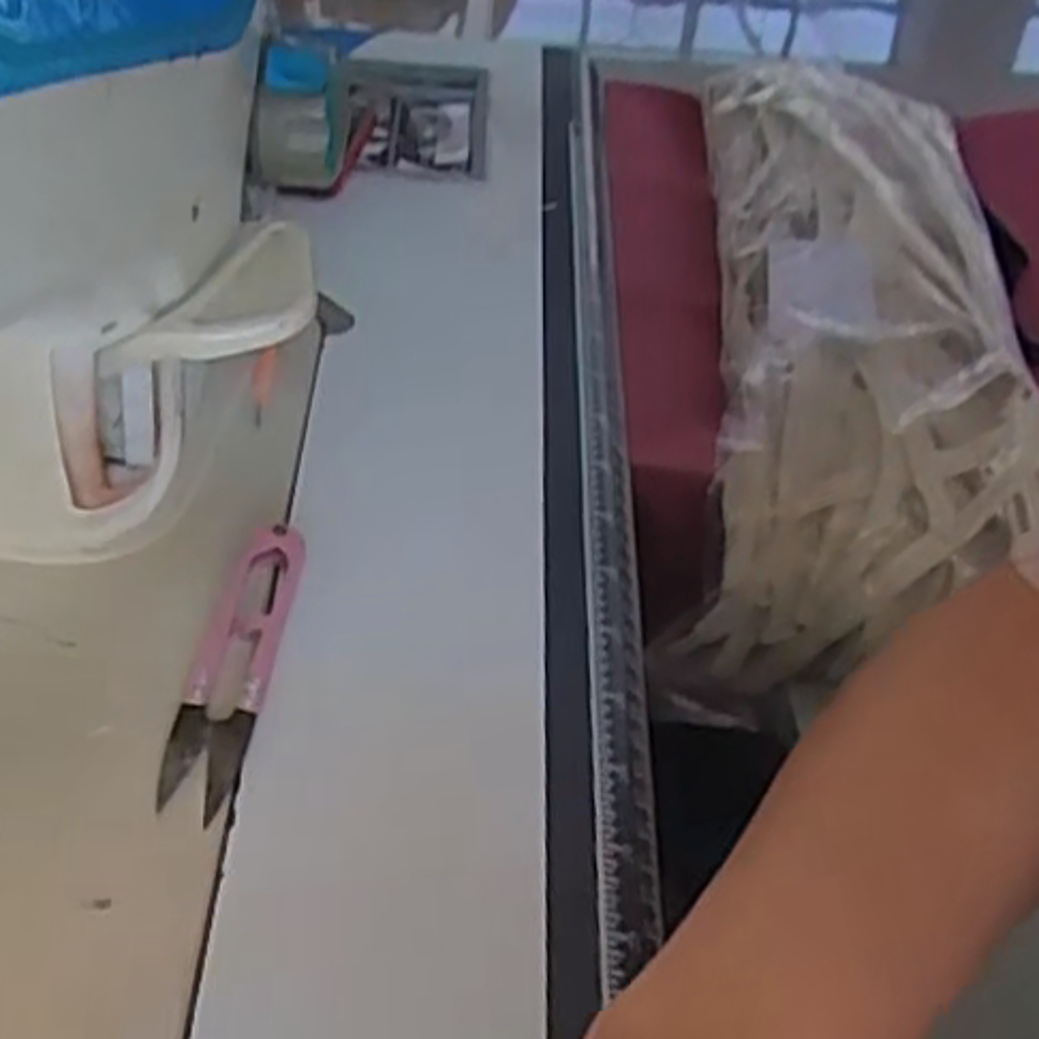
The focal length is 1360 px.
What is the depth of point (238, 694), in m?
0.379
